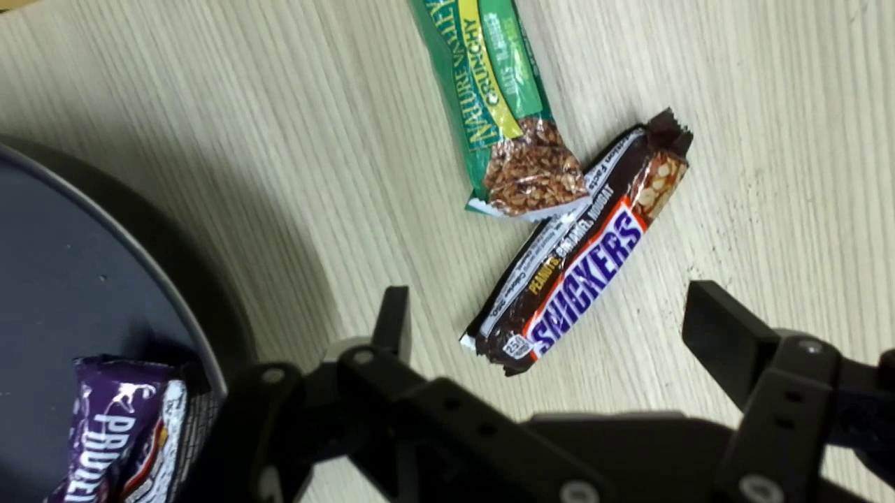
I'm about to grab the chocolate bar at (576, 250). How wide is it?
roughly 37 mm
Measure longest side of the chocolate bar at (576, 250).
Probably 133 mm.
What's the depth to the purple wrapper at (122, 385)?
249 mm or so.
